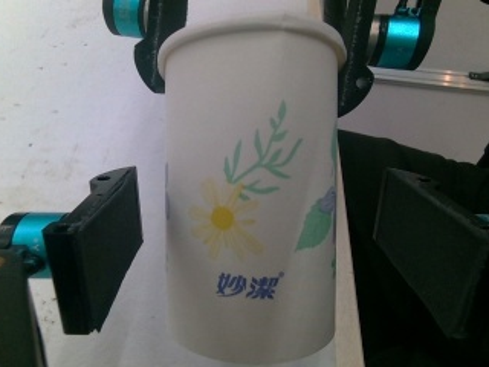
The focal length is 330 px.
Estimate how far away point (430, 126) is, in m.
1.02
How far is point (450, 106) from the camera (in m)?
1.05
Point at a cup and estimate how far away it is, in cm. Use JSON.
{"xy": [248, 68], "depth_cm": 8.3}
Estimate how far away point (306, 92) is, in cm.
8.5
